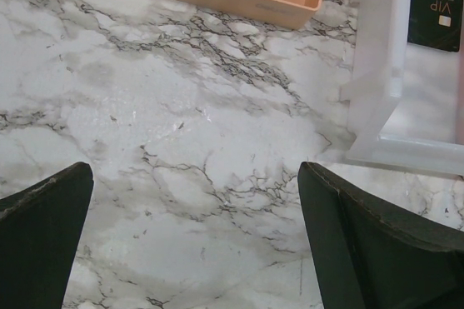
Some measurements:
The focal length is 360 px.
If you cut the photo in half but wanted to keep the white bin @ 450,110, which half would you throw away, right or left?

left

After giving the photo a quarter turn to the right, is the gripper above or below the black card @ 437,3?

above

